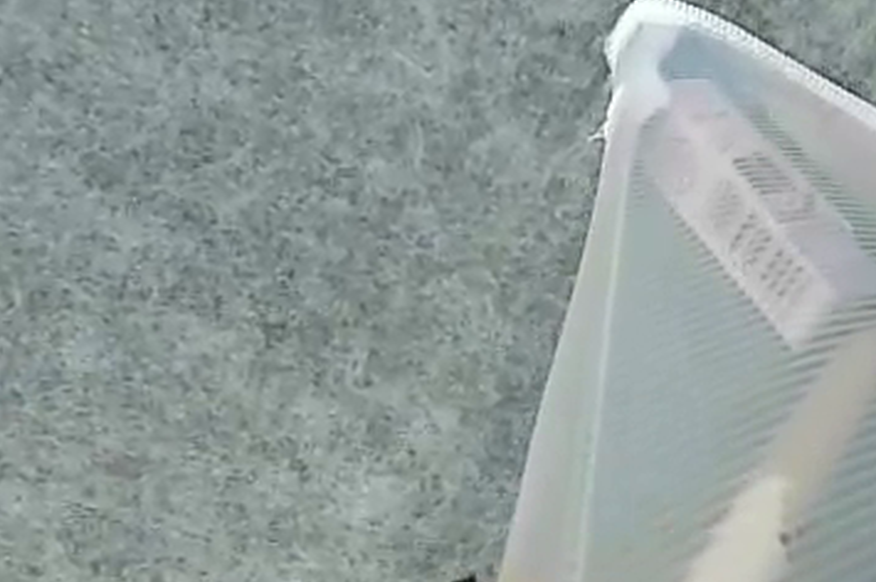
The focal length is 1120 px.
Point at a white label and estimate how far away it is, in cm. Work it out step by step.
Pixel: (788, 250)
Endpoints: (666, 108), (835, 305)
Apparent size = √((835 - 666)² + (305 - 108)²) = 260 px
Actual size ≈ 4.1 cm
Depth = focal length · actual size / apparent size = 1120 · 4.1 / 260 = 17.7 cm
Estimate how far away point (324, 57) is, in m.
0.205
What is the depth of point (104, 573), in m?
0.189
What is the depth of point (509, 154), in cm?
21.0
